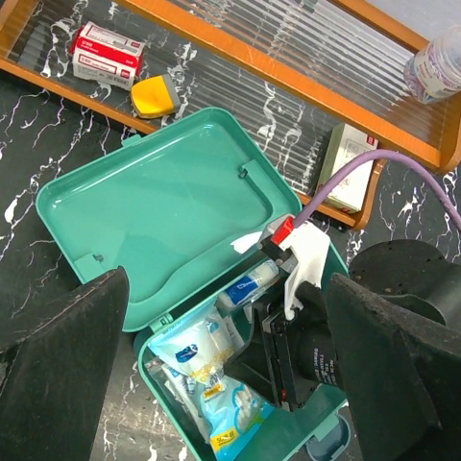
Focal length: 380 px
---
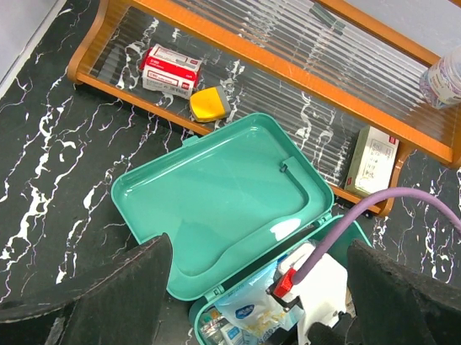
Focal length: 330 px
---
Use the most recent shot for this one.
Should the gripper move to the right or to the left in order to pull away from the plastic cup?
Left.

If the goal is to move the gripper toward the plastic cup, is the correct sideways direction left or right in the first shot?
Right.

